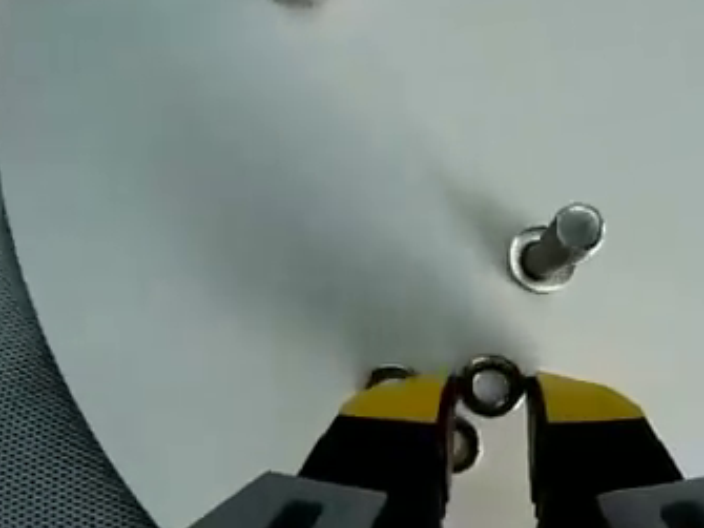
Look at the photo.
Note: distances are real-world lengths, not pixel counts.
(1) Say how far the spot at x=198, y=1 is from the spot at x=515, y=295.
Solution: Around 18.6 cm
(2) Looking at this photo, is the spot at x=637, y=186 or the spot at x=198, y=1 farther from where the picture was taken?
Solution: The spot at x=198, y=1
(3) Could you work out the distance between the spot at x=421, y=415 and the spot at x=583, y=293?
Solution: Around 6.5 cm
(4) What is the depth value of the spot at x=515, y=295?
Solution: Around 12.4 cm
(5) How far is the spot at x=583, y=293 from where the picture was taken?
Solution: Around 11.8 cm
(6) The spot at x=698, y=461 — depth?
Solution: Around 10.1 cm
